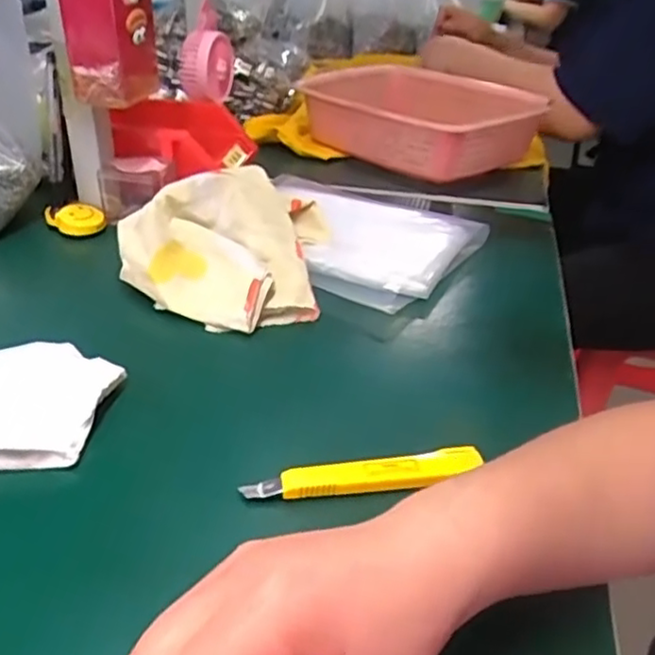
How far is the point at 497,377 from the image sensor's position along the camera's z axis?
486 millimetres

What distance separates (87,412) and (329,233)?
285mm

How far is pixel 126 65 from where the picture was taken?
57.0cm

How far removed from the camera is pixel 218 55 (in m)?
0.76

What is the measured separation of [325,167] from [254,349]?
37.9 centimetres

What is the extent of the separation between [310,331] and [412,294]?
3.56 inches

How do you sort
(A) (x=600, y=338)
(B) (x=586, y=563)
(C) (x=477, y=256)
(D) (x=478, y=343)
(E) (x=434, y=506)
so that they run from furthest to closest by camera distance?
(A) (x=600, y=338) > (C) (x=477, y=256) > (D) (x=478, y=343) > (B) (x=586, y=563) > (E) (x=434, y=506)

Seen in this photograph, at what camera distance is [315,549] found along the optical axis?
21.7 centimetres

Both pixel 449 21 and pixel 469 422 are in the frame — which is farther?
pixel 449 21

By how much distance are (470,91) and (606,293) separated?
391 mm

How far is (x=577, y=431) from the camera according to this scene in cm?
34.3

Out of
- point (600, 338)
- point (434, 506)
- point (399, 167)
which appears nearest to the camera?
point (434, 506)

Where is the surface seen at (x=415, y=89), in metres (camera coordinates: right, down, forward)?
(0.124, -0.334, 0.941)

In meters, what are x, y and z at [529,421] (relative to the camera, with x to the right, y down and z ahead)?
(0.149, 0.069, 0.493)

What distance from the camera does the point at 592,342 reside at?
1.07 metres

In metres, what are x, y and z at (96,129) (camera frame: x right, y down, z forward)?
(-0.212, -0.181, 0.615)

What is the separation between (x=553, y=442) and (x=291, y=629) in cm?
19.3

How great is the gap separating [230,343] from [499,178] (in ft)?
1.44

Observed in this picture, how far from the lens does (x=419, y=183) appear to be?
2.412 feet

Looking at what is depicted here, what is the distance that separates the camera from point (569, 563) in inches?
11.32

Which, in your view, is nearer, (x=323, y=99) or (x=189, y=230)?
(x=189, y=230)

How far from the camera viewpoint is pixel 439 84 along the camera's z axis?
92.4 cm
